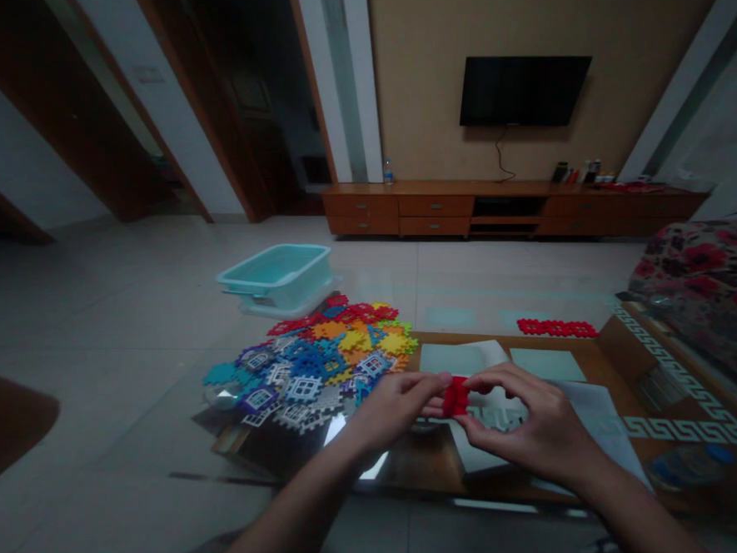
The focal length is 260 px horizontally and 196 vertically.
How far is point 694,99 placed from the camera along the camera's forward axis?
3.790 ft

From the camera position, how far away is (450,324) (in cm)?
114.7

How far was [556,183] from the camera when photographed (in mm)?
1782

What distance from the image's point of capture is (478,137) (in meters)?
1.631

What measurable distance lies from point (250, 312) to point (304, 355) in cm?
28.5

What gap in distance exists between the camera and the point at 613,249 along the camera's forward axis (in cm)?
156.8

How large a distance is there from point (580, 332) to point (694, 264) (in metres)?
0.768

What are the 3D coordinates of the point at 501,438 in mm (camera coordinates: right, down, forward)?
(116, 187, 211)

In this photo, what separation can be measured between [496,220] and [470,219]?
0.593 ft

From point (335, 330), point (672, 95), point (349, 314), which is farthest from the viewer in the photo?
point (672, 95)

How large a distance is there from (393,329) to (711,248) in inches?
45.40

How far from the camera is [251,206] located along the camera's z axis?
2.649 metres

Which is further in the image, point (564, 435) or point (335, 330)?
point (335, 330)

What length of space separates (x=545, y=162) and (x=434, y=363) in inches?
83.19

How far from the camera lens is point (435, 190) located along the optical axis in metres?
1.812

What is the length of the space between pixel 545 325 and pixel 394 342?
1.138 feet

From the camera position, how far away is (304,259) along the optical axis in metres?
0.689

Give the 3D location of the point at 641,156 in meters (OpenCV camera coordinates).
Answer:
(1.860, -1.094, 1.420)

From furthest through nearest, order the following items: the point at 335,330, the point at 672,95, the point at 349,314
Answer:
the point at 672,95 → the point at 349,314 → the point at 335,330

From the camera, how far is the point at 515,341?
29.60 inches

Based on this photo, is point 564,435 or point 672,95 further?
point 672,95

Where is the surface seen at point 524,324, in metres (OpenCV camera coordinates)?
(0.354, 0.146, 0.535)

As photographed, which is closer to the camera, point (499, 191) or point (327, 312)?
point (327, 312)
